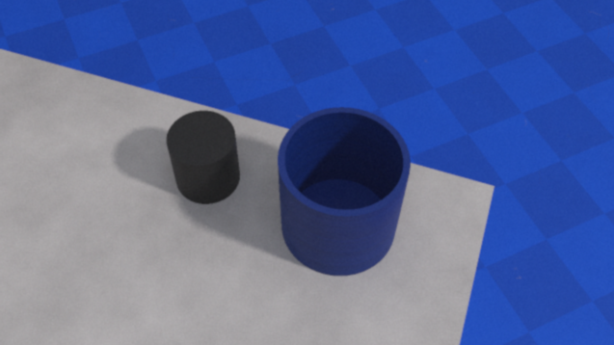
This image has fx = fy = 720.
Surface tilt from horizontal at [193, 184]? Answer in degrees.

90°

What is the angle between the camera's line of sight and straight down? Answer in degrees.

34°

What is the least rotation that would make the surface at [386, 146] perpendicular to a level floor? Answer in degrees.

0°

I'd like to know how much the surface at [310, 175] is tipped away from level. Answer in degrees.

89°

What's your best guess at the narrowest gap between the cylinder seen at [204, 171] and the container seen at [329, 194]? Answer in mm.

31 mm

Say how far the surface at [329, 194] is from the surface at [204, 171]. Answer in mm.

75 mm

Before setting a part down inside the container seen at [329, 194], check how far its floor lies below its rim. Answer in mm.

62 mm

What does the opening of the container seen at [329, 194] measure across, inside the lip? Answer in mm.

59 mm

